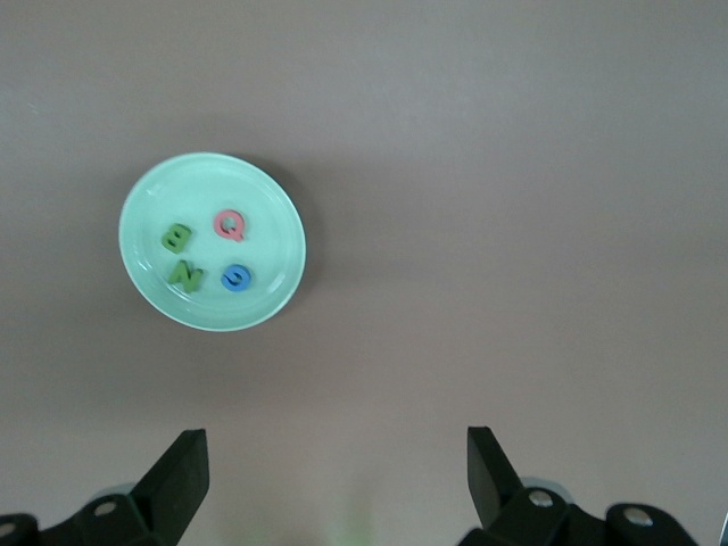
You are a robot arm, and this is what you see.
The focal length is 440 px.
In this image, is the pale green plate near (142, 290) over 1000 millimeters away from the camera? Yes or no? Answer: No
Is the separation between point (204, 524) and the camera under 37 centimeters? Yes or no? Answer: No
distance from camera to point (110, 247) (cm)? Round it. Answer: Close to 50 centimeters.
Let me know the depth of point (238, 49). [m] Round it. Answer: Looks like 0.44 meters.
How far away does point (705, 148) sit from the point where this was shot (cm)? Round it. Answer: Its depth is about 49 centimeters.
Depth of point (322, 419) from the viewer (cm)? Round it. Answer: Around 58 centimeters.
